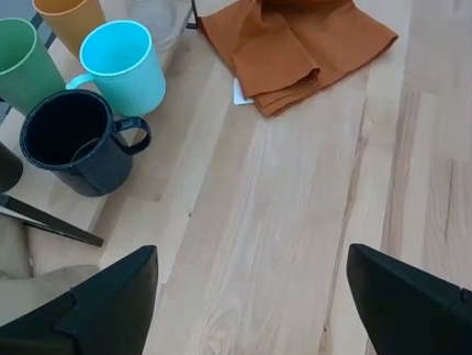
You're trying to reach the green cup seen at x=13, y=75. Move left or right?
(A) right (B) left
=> (B)
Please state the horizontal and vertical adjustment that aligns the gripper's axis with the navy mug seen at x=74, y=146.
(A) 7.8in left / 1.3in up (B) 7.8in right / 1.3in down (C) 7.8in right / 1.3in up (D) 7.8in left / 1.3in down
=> (D)
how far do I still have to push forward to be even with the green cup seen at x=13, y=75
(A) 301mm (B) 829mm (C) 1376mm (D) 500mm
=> (A)
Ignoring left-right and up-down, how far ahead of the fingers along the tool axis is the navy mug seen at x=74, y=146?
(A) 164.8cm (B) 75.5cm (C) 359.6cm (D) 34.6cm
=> (D)
